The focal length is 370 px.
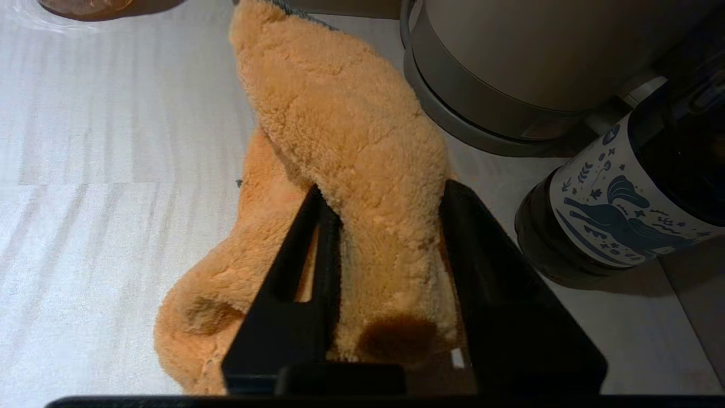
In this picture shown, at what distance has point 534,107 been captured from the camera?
0.688 ft

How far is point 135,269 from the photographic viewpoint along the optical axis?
0.17 metres

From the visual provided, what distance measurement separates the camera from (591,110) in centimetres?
21.9

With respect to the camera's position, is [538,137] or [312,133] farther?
[538,137]

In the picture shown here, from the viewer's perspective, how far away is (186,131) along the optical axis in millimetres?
214

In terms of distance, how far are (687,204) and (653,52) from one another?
95 mm

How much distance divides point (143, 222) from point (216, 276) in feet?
0.33

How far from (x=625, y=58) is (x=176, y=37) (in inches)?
10.58

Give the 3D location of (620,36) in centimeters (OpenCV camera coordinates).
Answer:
(12.2, -8.0, 17.0)

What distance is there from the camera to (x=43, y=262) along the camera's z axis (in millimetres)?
169

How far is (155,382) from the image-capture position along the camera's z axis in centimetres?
15.6

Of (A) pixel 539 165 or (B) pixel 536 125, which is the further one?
(A) pixel 539 165

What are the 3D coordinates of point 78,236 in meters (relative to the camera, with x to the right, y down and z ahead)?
(-0.138, 0.015, 0.177)

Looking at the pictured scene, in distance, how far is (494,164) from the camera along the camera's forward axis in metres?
0.24

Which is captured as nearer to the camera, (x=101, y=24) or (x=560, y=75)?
(x=560, y=75)

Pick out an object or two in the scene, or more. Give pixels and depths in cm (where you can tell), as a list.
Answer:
- dark bottle (623, 199): 15.1 cm
- orange cloth (340, 131)

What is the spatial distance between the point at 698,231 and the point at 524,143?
0.370ft

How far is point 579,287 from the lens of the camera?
0.22 meters
